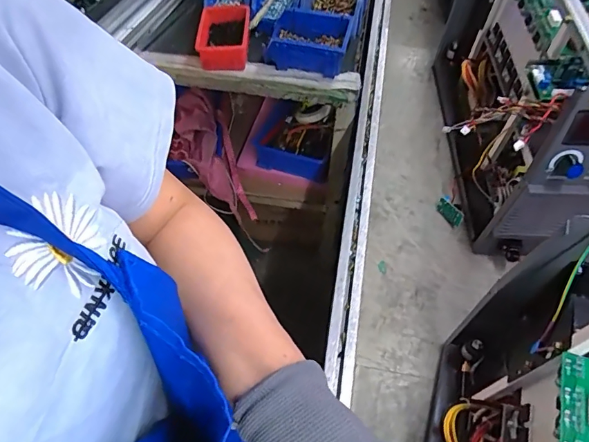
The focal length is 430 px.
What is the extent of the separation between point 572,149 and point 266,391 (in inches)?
17.17

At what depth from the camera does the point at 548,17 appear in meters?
0.60

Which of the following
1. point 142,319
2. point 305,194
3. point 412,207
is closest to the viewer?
point 142,319

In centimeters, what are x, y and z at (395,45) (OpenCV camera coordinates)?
(22.4, -39.0, 98.2)

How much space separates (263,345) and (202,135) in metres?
0.88

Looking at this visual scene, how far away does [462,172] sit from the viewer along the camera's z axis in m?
0.74

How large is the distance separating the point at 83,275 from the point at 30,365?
46mm

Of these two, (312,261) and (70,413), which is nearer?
(70,413)

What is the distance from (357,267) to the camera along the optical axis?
26.50 inches

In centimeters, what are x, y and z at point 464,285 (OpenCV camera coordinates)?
(25.1, 9.6, 64.9)

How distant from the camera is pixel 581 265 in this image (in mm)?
394

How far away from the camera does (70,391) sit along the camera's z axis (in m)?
0.20

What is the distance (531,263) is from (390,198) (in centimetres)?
33.7

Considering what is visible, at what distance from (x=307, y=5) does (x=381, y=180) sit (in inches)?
16.60

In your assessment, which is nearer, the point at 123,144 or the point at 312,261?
the point at 123,144

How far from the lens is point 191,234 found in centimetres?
35.0

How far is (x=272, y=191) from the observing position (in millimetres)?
1197

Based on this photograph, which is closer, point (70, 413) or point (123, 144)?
point (70, 413)

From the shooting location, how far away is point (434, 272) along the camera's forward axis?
2.187ft

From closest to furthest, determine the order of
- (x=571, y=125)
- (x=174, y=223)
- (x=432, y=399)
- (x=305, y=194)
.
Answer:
(x=174, y=223) → (x=571, y=125) → (x=432, y=399) → (x=305, y=194)

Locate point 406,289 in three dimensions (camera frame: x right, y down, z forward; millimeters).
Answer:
(166, 102, 650)

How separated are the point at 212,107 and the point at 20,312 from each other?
1.09 metres

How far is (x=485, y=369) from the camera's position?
1.804 feet
